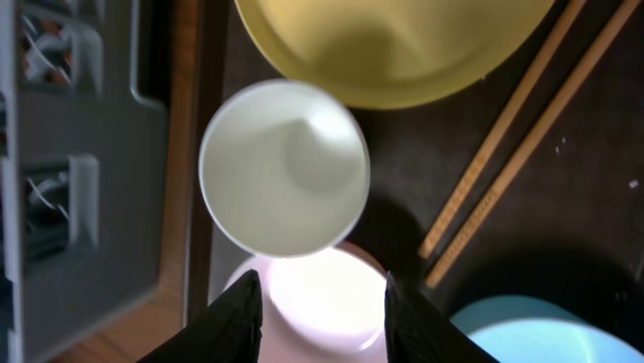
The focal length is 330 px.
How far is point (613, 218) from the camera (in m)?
0.19
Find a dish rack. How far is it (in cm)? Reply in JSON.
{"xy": [84, 127], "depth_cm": 18.2}
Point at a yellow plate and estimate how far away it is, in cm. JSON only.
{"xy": [392, 53], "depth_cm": 19.8}
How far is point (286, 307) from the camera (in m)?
0.24
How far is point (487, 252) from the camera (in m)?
0.20
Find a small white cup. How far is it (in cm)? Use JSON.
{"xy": [285, 154], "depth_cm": 21.4}
